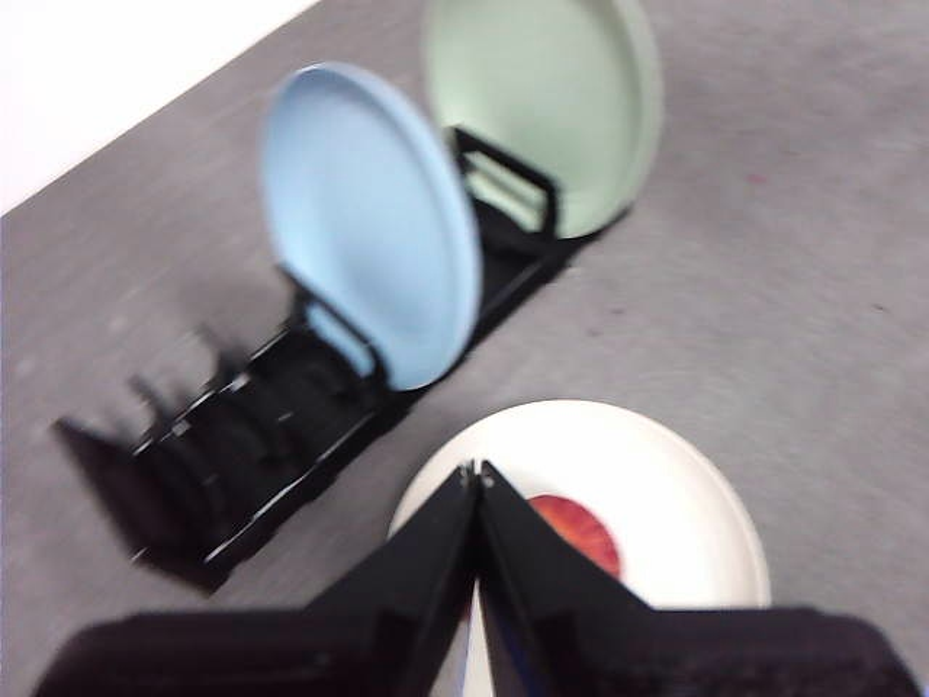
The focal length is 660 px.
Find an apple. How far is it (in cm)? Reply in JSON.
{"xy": [584, 530], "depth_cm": 32.8}
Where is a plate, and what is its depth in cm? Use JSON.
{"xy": [668, 495], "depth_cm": 37.8}
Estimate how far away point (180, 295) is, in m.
0.552
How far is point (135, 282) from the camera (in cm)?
57.0
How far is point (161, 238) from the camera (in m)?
0.594
